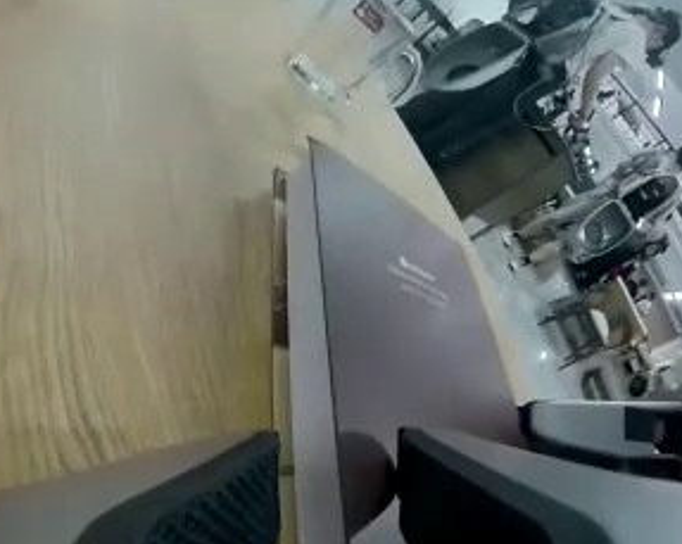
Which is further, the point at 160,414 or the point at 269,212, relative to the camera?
the point at 269,212

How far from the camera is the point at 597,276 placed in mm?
4079

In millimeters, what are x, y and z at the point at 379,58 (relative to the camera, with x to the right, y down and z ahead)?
(32, -180, 274)

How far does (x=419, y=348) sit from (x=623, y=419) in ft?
0.437

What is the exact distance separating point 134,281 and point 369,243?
0.089 m

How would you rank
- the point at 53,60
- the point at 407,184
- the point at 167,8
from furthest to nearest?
the point at 407,184 → the point at 167,8 → the point at 53,60

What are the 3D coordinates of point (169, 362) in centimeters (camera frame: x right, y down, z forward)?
(-5.5, 2.9, 10.8)

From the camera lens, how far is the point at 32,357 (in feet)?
0.257

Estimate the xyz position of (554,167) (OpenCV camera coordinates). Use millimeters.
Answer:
(1055, -509, 1582)

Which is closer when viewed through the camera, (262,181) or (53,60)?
(53,60)

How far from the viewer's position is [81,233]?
104mm

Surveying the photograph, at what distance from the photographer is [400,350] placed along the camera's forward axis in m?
0.130

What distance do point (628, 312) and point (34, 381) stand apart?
3.777 m

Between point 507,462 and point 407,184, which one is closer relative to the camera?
point 507,462

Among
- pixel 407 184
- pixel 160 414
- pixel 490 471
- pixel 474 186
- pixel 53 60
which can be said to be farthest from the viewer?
pixel 474 186

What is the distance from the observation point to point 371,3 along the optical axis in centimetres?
23.7

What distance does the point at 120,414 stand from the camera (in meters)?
0.089

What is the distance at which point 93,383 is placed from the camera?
0.088 m

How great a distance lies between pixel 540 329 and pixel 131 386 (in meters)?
3.380

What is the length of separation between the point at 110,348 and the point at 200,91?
6.06 inches

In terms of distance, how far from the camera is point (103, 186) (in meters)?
0.117

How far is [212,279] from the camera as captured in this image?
0.136m

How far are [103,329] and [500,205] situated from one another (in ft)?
6.539
